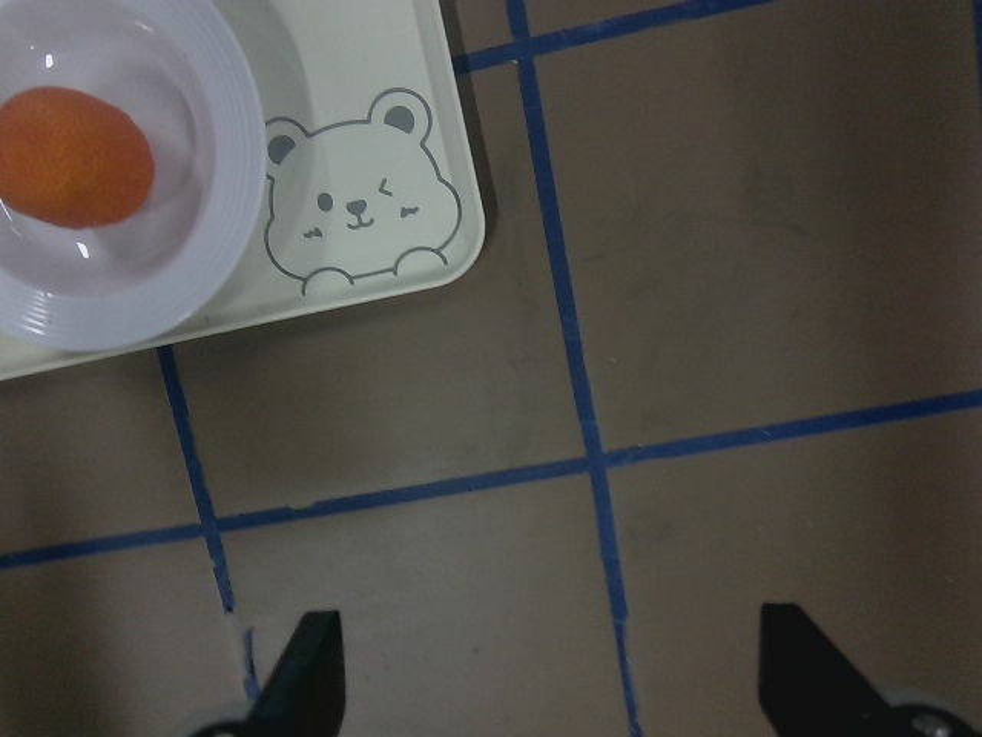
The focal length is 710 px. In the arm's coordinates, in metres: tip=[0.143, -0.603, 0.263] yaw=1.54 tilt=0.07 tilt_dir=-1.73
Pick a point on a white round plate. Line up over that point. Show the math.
White round plate: pixel (111, 287)
Going straight down, the gripper lands at: (548, 419)
Gap right in the image ≈ -0.256 m
Gap up in the image ≈ 0.084 m
Image right, in the arm's axes = (cos(yaw), sin(yaw)) = (cos(1.54), sin(1.54)) = (0.031, 1.000)
Image up, in the arm's axes = (-sin(yaw), cos(yaw)) = (-1.000, 0.031)
Move = gap right × image right + gap up × image up = -0.256 × (0.031, 1.000) + 0.084 × (-1.000, 0.031) = (-0.092, -0.253) m
Target = tip + move = (0.143, -0.603) + (-0.092, -0.253) = (0.051, -0.856) m
Length of the move = √((-0.092)² + (-0.253)²) = 0.269 m
Already lined up (within 0.02 m)? 0.269 ≥ 0.02, so no
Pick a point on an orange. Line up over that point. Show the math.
Orange: pixel (77, 161)
Going straight down, the gripper lands at: (548, 419)
Gap right in the image ≈ -0.229 m
Gap up in the image ≈ 0.145 m
Image right, in the arm's axes = (cos(yaw), sin(yaw)) = (cos(1.54), sin(1.54)) = (0.031, 1.000)
Image up, in the arm's axes = (-sin(yaw), cos(yaw)) = (-1.000, 0.031)
Move = gap right × image right + gap up × image up = -0.229 × (0.031, 1.000) + 0.145 × (-1.000, 0.031) = (-0.152, -0.225) m
Target = tip + move = (0.143, -0.603) + (-0.152, -0.225) = (-0.009, -0.828) m
Length of the move = √((-0.152)² + (-0.225)²) = 0.272 m
Already lined up (within 0.02 m)? 0.272 ≥ 0.02, so no
